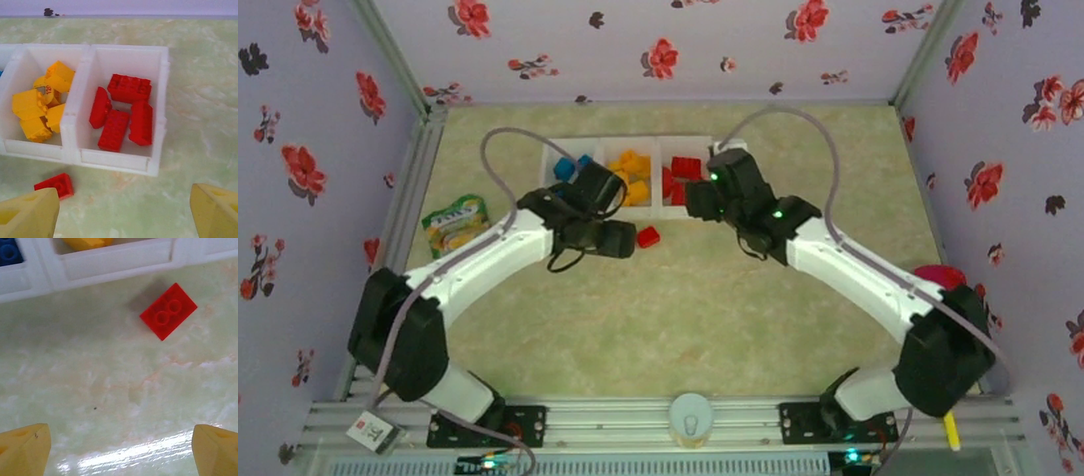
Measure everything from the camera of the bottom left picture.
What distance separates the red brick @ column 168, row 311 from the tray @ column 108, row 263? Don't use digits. Seventy millimetres.
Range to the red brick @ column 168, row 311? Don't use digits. One hundred ninety-three millimetres.
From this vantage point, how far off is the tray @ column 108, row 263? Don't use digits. One hundred sixty-eight millimetres.
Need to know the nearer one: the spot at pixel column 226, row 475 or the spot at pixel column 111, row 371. The spot at pixel column 226, row 475.
